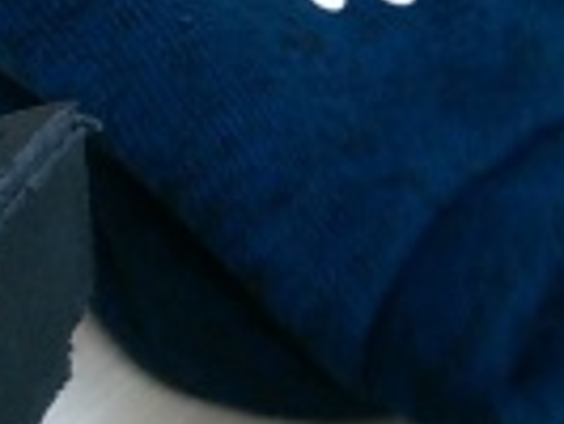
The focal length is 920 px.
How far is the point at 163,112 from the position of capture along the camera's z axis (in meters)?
0.16

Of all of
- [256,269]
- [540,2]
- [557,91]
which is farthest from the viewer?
[540,2]

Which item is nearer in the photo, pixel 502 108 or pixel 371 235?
pixel 371 235

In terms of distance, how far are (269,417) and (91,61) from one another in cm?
7.6

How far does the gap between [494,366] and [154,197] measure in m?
0.06

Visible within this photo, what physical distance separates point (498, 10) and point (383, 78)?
4.7 centimetres

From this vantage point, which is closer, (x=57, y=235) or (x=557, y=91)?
(x=57, y=235)

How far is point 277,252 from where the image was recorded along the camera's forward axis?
152mm

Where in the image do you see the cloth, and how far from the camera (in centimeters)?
[400, 120], 17.7 centimeters

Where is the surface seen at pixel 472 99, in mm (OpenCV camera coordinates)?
(41, -24, 191)

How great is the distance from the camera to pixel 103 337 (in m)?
0.19

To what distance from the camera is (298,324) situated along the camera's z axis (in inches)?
5.97

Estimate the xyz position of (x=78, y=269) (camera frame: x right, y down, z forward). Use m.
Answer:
(-0.021, 0.006, 0.098)

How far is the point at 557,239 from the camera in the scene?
0.16 meters

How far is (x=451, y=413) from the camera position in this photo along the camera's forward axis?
0.14m

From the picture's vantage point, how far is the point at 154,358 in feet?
0.59

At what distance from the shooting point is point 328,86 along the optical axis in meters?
0.17

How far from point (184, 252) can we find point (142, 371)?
0.03m
